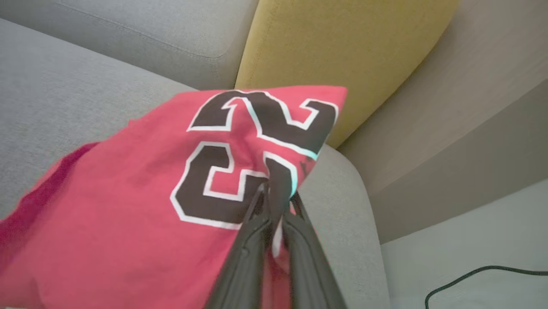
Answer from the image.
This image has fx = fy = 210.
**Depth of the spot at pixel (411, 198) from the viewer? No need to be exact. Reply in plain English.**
The spot at pixel (411, 198) lies at roughly 42 centimetres from the camera.

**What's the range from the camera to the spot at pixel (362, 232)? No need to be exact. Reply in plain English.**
Relative to the camera, the spot at pixel (362, 232) sits at a depth of 35 centimetres.

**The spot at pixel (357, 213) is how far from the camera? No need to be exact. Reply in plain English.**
The distance between the lens and the spot at pixel (357, 213) is 38 centimetres.

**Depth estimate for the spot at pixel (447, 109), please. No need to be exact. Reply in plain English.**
The estimated depth of the spot at pixel (447, 109) from the camera is 34 centimetres.

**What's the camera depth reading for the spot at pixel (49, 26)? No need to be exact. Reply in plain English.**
Seen from the camera, the spot at pixel (49, 26) lies at a depth of 38 centimetres.

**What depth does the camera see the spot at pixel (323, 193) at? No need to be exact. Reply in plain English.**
The estimated depth of the spot at pixel (323, 193) from the camera is 36 centimetres.

